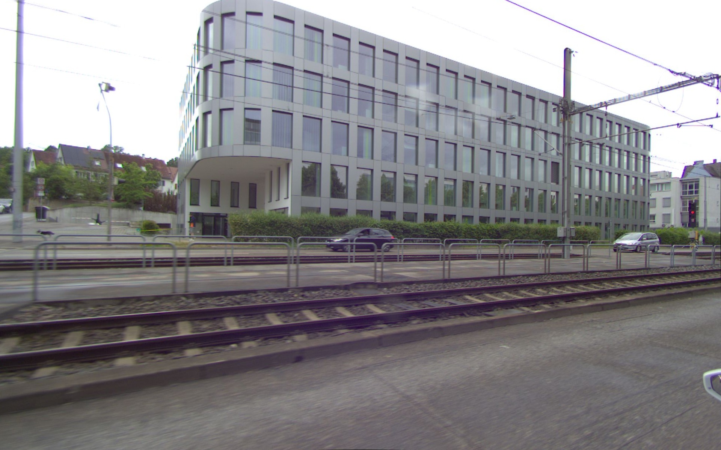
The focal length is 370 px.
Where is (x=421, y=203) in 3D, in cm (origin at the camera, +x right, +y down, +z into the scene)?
(562, -225, 3566)

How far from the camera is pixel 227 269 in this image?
10.6m

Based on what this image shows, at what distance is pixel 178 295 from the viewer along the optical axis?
266 inches

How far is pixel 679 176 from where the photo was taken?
7318 centimetres

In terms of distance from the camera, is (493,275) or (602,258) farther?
(602,258)

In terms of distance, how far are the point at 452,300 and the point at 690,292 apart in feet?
20.6

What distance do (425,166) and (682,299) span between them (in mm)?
28341

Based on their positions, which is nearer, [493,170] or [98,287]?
[98,287]

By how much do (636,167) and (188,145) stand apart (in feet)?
207

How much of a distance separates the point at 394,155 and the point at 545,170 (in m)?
22.6

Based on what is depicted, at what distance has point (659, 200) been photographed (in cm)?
7370

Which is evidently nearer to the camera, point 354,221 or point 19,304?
point 19,304

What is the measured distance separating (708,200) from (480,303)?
9109 cm

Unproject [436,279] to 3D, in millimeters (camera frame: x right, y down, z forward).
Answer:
(1912, 1298, 9697)

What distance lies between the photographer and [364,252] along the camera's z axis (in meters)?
20.1

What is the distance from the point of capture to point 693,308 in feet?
24.7

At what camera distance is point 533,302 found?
24.9 feet

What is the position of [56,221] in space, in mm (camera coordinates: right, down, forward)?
(-29968, -606, 36097)

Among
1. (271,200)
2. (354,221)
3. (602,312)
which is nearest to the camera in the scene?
(602,312)

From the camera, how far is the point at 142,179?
71.1 m

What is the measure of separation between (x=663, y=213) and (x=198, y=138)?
84.9 metres

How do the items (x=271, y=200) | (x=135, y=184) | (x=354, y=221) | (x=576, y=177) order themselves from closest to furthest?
(x=354, y=221) → (x=271, y=200) → (x=576, y=177) → (x=135, y=184)

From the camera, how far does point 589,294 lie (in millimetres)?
8659
